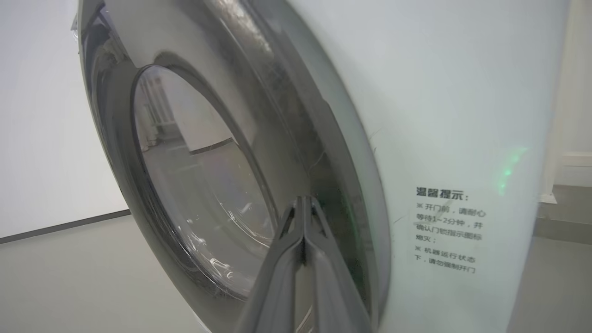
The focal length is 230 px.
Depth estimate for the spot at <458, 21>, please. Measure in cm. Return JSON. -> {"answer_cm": 8.1}
